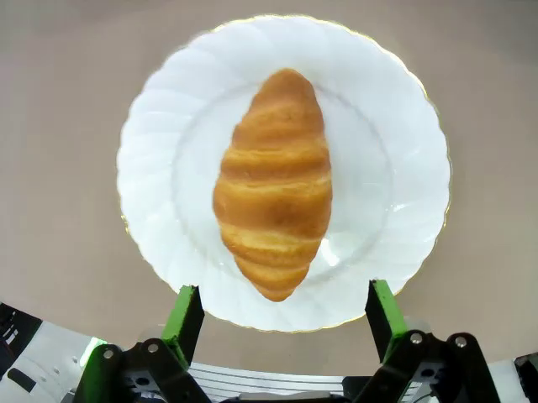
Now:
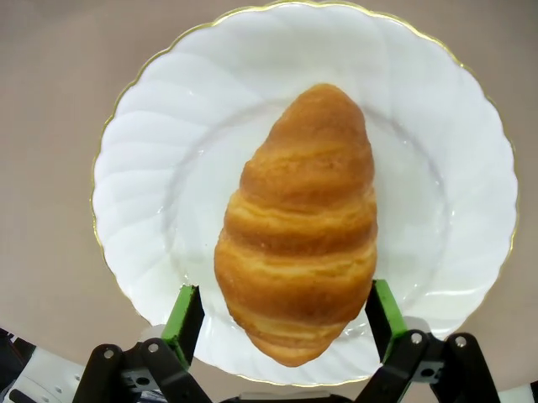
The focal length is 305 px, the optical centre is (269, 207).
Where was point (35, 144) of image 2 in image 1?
[69, 119]
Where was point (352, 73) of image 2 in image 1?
[307, 61]
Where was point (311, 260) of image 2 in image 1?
[278, 181]
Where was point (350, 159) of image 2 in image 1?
[304, 114]
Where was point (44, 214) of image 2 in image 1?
[68, 179]
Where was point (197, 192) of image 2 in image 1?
[199, 150]
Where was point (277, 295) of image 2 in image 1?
[255, 208]
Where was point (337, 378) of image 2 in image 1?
[313, 323]
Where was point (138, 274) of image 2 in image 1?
[147, 222]
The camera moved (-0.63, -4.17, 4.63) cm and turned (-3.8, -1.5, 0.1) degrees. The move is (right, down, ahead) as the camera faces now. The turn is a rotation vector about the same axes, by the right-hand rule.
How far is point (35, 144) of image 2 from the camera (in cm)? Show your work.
Same point in image 1: (69, 119)
Lens distortion: too large to triangulate
Depth ≈ 14.4 cm
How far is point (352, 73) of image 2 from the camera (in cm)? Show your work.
Same point in image 1: (307, 61)
Lens distortion: too large to triangulate
Depth ≈ 10.4 cm
